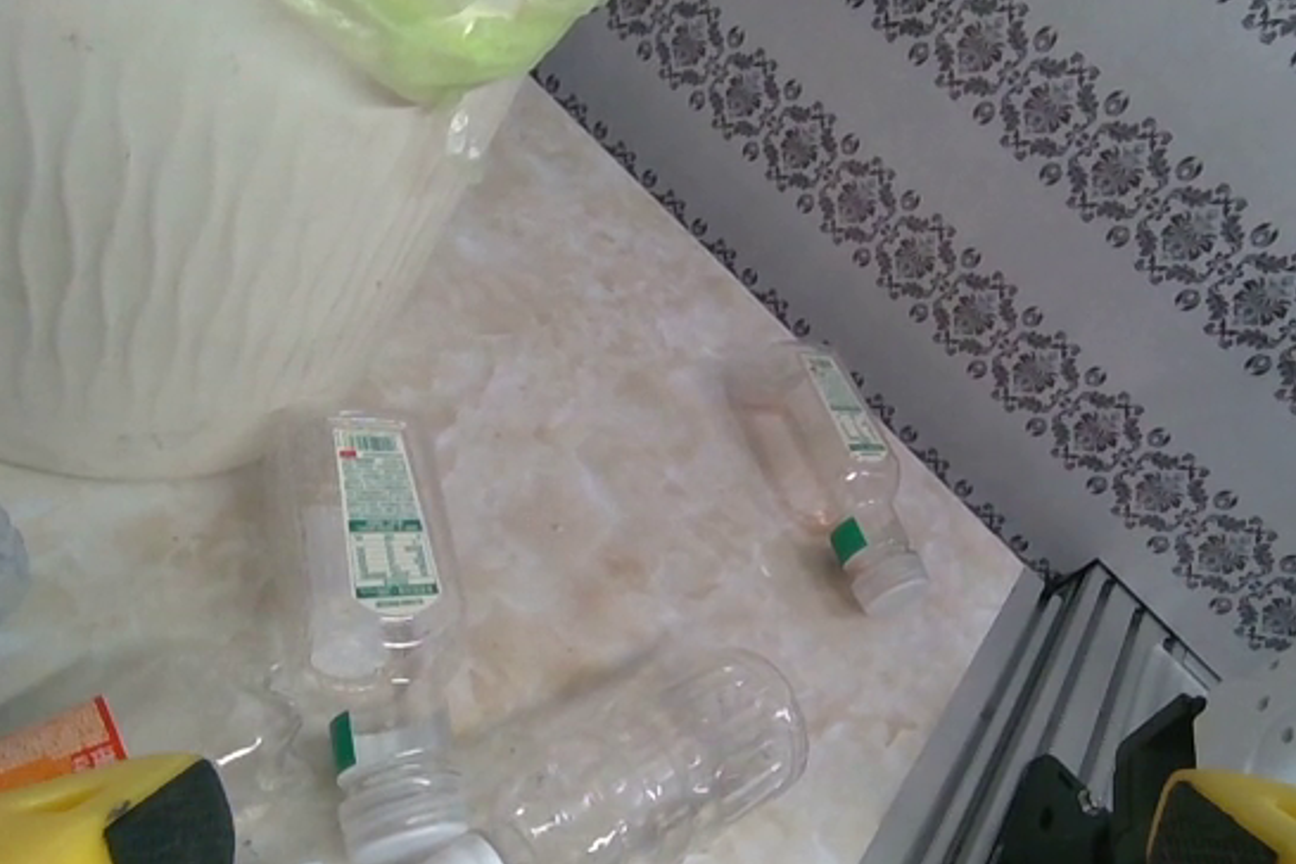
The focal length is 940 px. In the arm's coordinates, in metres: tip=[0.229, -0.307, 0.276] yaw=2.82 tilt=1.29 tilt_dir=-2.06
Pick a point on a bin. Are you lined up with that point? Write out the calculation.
Bin: at (155, 248)
Spot straight below the gripper: below the image
Gap right in the image ≈ -0.107 m
Gap up in the image ≈ 0.190 m
Image right, in the arm's axes = (cos(yaw), sin(yaw)) = (cos(2.82), sin(2.82)) = (-0.949, 0.316)
Image up, in the arm's axes = (-sin(yaw), cos(yaw)) = (-0.316, -0.949)
Move = gap right × image right + gap up × image up = -0.107 × (-0.949, 0.316) + 0.190 × (-0.316, -0.949) = (0.042, -0.214) m
Goal = tip + move = (0.229, -0.307) + (0.042, -0.214) = (0.271, -0.521) m
Distance to move = √(0.042² + (-0.214)²) = 0.218 m
Lined up (within 0.02 m)? 0.218 ≥ 0.02, so no
